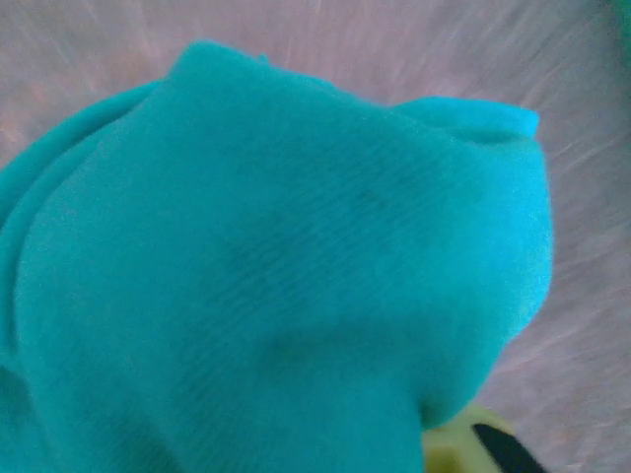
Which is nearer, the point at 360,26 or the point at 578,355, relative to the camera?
the point at 360,26

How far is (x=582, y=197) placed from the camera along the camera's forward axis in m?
0.28

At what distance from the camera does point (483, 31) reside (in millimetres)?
254

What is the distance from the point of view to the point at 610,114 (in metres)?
0.29

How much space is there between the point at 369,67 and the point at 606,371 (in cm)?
29.0

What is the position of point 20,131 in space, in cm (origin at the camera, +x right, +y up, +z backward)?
(-13.9, 5.1, -18.4)

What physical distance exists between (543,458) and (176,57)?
0.36m

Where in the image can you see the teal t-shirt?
(276, 286)

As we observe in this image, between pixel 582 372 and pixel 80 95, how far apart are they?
0.38m

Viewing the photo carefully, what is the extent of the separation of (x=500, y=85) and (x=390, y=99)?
83 millimetres

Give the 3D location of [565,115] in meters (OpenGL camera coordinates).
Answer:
(0.183, 0.087, -0.276)

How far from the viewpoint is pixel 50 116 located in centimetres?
18.7

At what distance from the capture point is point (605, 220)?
0.952 feet

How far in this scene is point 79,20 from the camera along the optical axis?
189 millimetres

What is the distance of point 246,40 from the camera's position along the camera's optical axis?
0.694ft

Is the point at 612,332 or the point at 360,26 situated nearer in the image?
the point at 360,26

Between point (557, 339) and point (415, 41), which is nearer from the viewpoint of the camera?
point (415, 41)

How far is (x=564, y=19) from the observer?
27.2 cm
